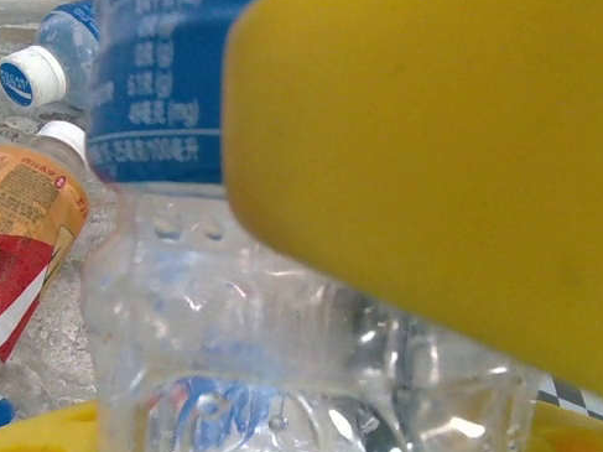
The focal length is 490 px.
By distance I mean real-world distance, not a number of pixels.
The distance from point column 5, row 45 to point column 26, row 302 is 21 cm.
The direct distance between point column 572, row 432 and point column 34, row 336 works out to 23 cm.
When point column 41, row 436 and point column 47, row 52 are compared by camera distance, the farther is point column 47, row 52.
